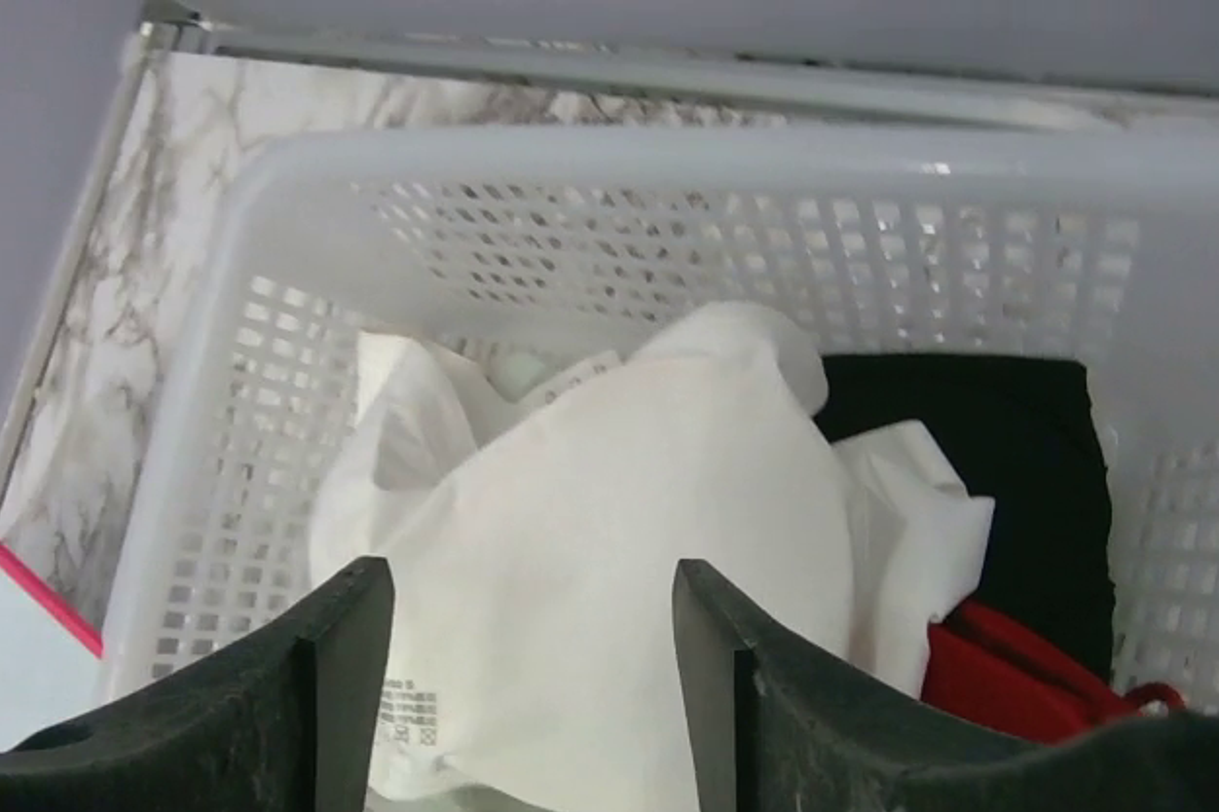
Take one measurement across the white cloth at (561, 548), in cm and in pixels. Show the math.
True size ~ 18.2 cm
Edge pixels: (321, 491), (925, 636)
Size in the image = sqrt((925 - 321)**2 + (636 - 491)**2) = 621 px
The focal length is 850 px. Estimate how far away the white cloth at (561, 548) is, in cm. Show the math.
Depth = focal length * true size / size in the image = 850 * 18.2 / 621 = 24.9 cm
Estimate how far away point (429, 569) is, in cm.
24.6
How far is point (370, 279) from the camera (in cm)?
34.1
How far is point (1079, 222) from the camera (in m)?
0.188
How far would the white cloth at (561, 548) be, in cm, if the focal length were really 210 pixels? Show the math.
Depth = focal length * true size / size in the image = 210 * 18.2 / 621 = 6.2 cm
